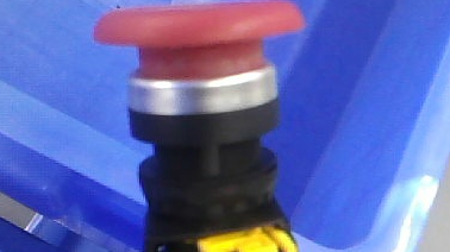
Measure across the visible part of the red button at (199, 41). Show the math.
True span ≈ 1.2 cm
Edge pixels: (197, 5), (202, 77)
Apparent span = √((202 - 197)² + (77 - 5)²) = 72 px
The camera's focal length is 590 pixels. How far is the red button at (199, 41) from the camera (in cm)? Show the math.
Depth = focal length · true span / apparent span = 590 · 1.2 / 72 = 9.8 cm
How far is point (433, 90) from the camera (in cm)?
22.0
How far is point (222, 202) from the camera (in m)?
0.11
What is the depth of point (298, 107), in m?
0.41
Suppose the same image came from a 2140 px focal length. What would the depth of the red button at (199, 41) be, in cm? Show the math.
Depth = focal length · true span / apparent span = 2140 · 1.2 / 72 = 35.7 cm
